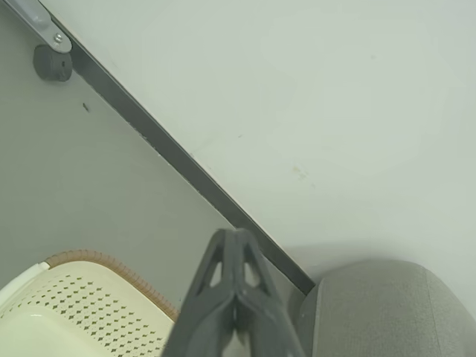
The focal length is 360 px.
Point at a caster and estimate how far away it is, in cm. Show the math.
Location: (51, 62)
Endpoints: (33, 63), (71, 63)
Size in pixels = 71 - 33 = 38 px
Actual size: about 6.4 cm
Distance = focal length * actual size / size in pixels = 360 * 6.4 / 38 = 60.6 cm
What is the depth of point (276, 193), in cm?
76.3
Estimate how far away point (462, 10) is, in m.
0.486
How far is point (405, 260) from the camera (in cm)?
79.5
